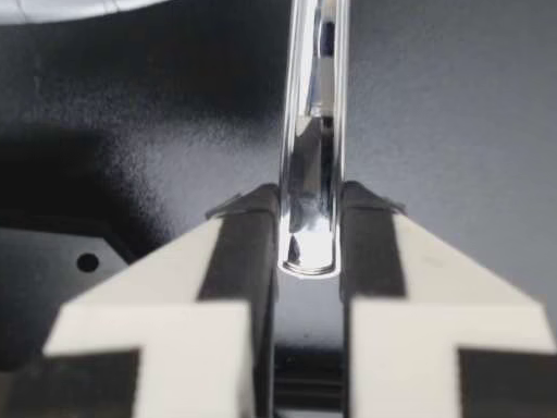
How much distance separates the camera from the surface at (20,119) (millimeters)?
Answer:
172 mm.
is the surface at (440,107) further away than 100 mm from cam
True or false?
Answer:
True.
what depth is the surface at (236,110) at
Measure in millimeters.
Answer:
180 mm.
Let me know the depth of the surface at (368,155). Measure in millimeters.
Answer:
192 mm.
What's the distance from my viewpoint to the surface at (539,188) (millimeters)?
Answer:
207 mm.
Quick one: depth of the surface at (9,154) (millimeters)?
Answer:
175 mm.
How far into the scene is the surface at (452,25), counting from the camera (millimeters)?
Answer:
179 mm.
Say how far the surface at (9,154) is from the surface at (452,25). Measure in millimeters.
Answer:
117 mm.
